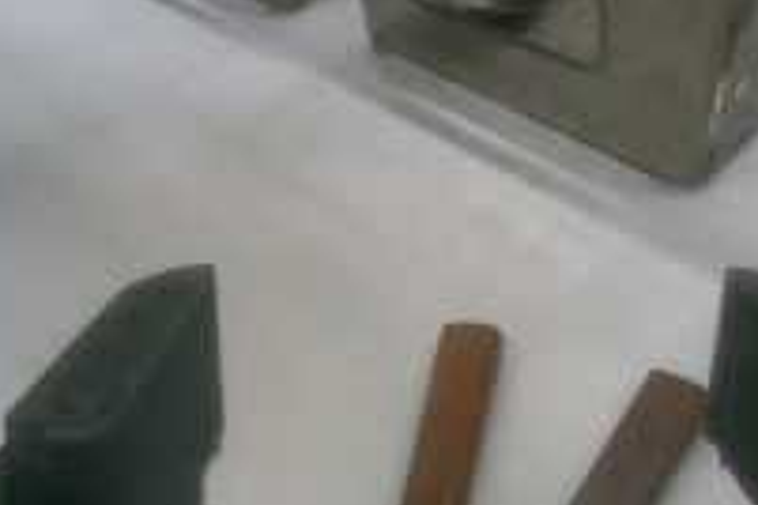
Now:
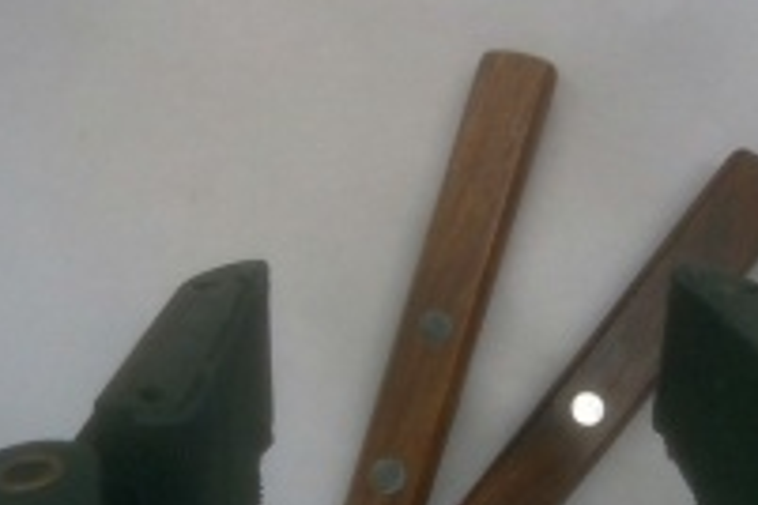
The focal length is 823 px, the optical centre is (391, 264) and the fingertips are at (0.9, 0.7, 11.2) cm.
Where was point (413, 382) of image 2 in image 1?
out of view
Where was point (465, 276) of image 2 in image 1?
[443, 493]
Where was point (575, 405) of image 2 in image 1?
out of view
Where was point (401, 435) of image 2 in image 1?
out of view
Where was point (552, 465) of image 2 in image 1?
out of view
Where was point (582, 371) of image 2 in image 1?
out of view
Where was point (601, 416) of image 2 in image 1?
out of view
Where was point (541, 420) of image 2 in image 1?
out of view
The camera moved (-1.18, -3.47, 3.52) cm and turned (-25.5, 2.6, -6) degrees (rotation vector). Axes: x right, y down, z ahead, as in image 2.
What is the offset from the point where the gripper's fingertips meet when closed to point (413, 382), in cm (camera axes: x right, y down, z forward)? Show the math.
Match in image 1: out of view, so can't triangulate
Depth ≈ 14.5 cm
Right of the camera = (x − centre x) × depth ÷ focal length = (413 − 391) × 14.5 ÷ 823 = 0.4 cm
Down from the camera = (y − centre y) × depth ÷ focal length = (382 − 264) × 14.5 ÷ 823 = 2.1 cm
From the fingertips = (right, down, depth) − fingertips = (0.4, 2.1, 14.5) − (0.9, 0.7, 11.2) = (-0.5, 1.4, 3.3) cm
Between the fingers? no
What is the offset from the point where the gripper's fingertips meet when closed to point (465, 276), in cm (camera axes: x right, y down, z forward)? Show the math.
Match in image 1: (443, 493)
Lens distortion: small
Without the rotation = (443, 493) rotated by (25.5, -2.6, 6) degrees = (400, 122)
Shift in y = 122 − 276 = -154 px
Pixels from centre = 122 − 264 = -142 px
Depth = (focal length × move down − pixels from centre × move ahead) ÷ shift = (823 × (-3.47) − (-142) × 3.52) ÷ (-154) = (-2855.81 − (-499.84)) ÷ (-154) = -2355.97 ÷ (-154) = 15.3 cm
Right of the camera = (x − centre x) × depth ÷ focal length = (465 − 391) × 15.3 ÷ 823 = 1.4 cm
Down from the camera = (y − centre y) × depth ÷ focal length = (276 − 264) × 15.3 ÷ 823 = 0.2 cm
From the fingertips = (right, down, depth) − fingertips = (1.4, 0.2, 15.3) − (0.9, 0.7, 11.2) = (0.5, -0.5, 4.1) cm
Between the fingers? no
